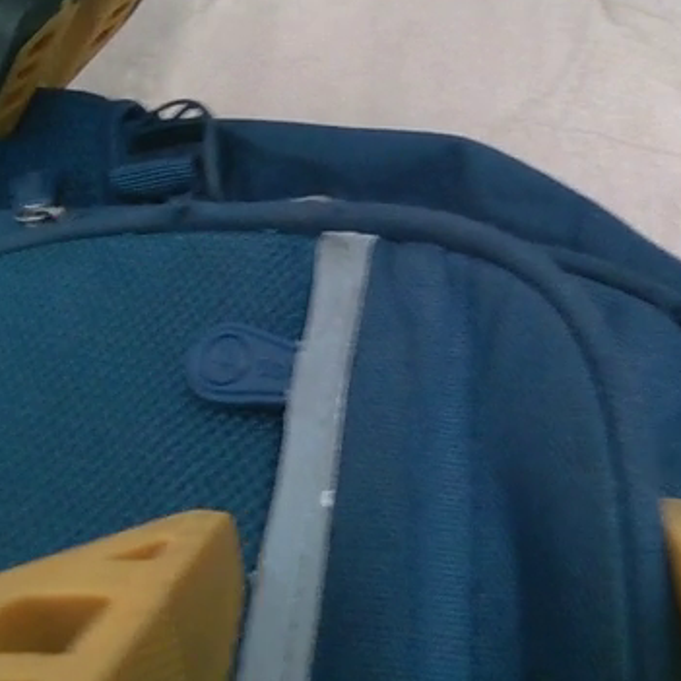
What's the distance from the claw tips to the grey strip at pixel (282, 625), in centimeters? 2.4 cm
